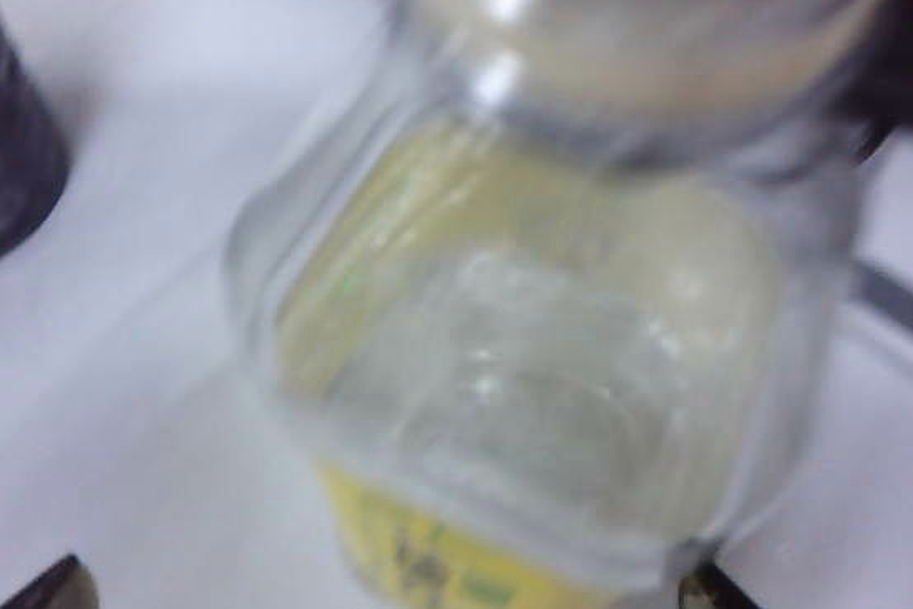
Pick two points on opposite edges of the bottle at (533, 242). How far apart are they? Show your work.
Real span: about 17.8 cm
Edge pixels: (252, 199), (841, 291)
Apparent span = sqrt((841 - 252)^2 + (291 - 199)^2) = 596 px
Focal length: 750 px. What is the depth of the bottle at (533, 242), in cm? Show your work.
Distance = focal length * real span / apparent span = 750 * 17.8 / 596 = 22.4 cm
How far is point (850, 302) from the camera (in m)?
0.22
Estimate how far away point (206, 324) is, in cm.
21.3
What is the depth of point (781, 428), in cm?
20.1
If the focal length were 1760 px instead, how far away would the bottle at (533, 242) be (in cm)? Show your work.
Distance = focal length * real span / apparent span = 1760 * 17.8 / 596 = 52.6 cm
